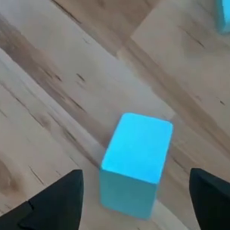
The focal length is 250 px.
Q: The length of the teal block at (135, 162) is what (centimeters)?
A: 5.9 centimeters.
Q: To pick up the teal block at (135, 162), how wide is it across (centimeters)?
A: 3.1 centimeters.
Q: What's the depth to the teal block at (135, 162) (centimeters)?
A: 12.3 centimeters.
